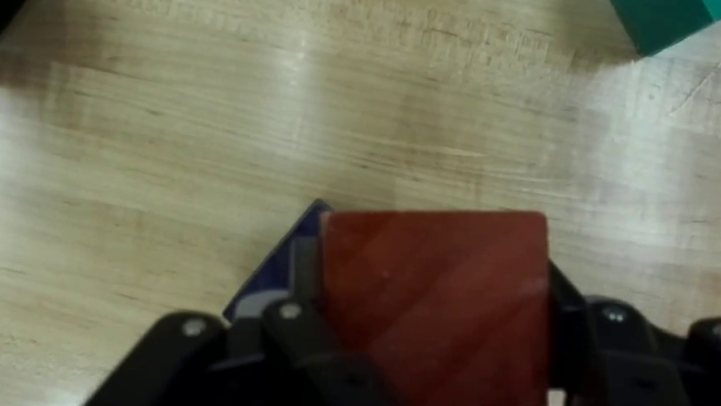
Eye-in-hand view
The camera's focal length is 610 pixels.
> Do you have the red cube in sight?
Yes
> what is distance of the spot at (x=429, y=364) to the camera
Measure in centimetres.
13.0 cm
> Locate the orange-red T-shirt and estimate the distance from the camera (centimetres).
Not found
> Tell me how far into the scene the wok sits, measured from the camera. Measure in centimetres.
No wok visible
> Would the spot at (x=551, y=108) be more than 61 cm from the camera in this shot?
No
